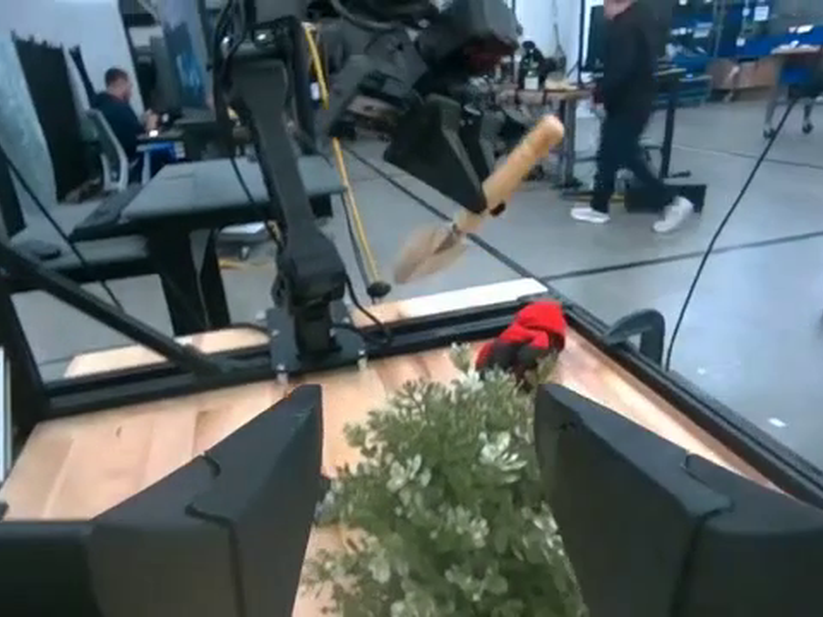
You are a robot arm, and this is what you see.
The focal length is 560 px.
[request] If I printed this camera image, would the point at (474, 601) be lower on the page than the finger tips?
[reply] yes
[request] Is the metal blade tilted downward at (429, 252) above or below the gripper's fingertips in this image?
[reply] above
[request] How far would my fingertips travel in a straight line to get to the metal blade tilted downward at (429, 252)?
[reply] 29.9 cm
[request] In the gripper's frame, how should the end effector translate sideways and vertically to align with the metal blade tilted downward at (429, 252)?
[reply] 2.5 cm to the right and 4.5 cm down
